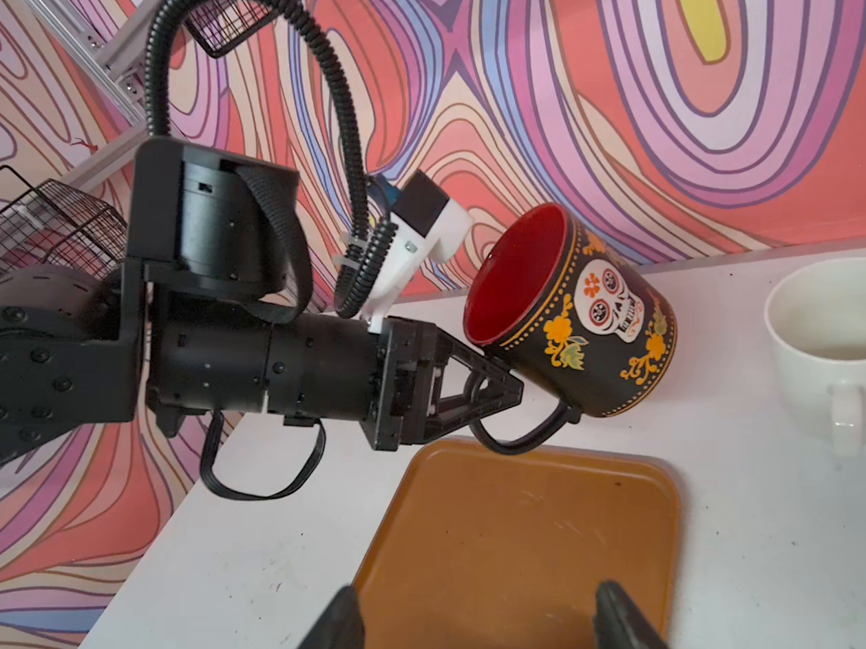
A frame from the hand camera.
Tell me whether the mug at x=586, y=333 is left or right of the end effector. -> right
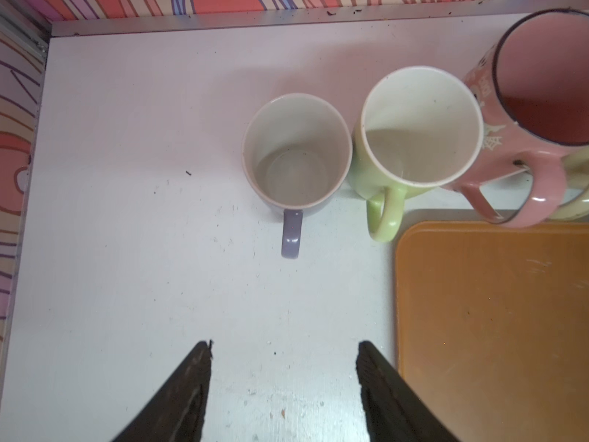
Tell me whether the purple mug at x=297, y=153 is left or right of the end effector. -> right
